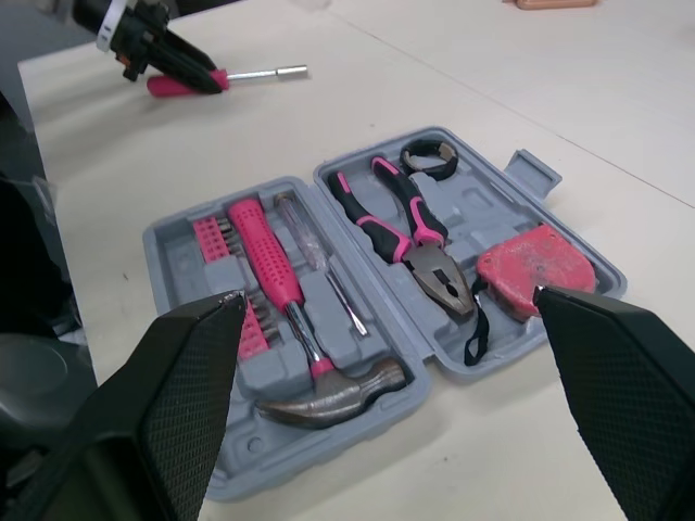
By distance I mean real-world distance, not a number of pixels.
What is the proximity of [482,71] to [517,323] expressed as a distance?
0.334m

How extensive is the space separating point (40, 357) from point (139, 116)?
0.838ft

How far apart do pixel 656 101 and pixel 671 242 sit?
0.639 feet

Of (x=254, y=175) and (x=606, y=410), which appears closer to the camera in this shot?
(x=606, y=410)

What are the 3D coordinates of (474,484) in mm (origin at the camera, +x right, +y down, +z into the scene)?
(58, 103, 199)

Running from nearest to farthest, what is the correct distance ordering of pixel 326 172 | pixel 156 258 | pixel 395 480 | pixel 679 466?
1. pixel 679 466
2. pixel 395 480
3. pixel 156 258
4. pixel 326 172

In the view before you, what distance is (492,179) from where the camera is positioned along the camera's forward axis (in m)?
0.312

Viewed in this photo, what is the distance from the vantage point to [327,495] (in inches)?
7.87

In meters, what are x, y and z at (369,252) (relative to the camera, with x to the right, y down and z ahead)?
(0.013, -0.008, 0.276)

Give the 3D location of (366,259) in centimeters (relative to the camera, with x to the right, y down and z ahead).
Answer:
(1.0, -0.3, 27.2)

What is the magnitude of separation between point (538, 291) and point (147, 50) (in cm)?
45.7

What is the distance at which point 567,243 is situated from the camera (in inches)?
10.22

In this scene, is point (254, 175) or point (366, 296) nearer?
point (366, 296)

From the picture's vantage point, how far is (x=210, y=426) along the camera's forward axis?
0.078 m

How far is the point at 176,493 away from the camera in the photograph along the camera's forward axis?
2.57 inches

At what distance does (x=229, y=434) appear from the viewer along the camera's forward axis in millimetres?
214

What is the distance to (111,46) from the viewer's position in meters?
0.411

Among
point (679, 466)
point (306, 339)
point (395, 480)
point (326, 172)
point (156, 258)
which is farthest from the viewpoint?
point (326, 172)

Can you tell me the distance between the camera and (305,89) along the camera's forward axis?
0.461 metres

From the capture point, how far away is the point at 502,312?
24.7 cm

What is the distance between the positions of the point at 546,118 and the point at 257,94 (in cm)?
29.4

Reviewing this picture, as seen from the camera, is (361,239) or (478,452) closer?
(478,452)

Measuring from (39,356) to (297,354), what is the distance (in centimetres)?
25.9
